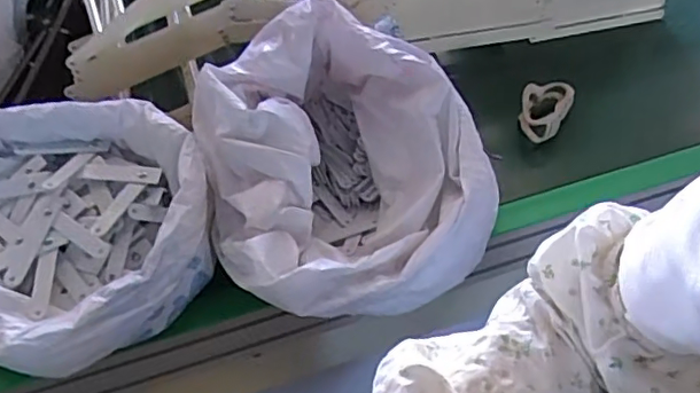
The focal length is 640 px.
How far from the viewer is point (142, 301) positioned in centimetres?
62.2

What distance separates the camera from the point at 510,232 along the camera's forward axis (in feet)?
2.448

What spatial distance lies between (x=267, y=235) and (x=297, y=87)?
0.758ft

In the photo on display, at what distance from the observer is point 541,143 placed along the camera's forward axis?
0.854 metres

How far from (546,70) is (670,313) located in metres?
0.811

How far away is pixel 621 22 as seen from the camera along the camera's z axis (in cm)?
102.7

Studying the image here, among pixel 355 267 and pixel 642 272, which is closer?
pixel 642 272

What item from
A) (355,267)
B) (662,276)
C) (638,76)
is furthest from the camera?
(638,76)

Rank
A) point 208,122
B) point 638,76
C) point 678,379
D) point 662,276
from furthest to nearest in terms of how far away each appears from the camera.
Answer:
point 638,76 > point 208,122 > point 678,379 > point 662,276

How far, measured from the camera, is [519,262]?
0.784 metres

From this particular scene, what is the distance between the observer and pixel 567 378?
35.1cm

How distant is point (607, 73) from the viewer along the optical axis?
92.3cm

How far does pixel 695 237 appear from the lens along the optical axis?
10.26 inches

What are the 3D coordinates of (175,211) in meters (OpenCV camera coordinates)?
(-0.173, 0.015, 0.651)

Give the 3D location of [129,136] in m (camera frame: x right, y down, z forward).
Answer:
(-0.240, -0.065, 0.717)

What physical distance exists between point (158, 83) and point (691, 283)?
86.2cm

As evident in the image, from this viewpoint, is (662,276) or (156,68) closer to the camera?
(662,276)

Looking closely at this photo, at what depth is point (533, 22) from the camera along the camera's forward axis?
38.95 inches

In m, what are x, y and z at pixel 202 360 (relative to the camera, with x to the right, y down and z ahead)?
(-0.169, 0.190, 0.751)

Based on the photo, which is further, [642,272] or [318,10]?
[318,10]

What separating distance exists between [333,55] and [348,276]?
12.47 inches

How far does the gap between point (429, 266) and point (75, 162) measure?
1.289 feet

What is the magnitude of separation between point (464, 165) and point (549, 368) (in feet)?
1.206
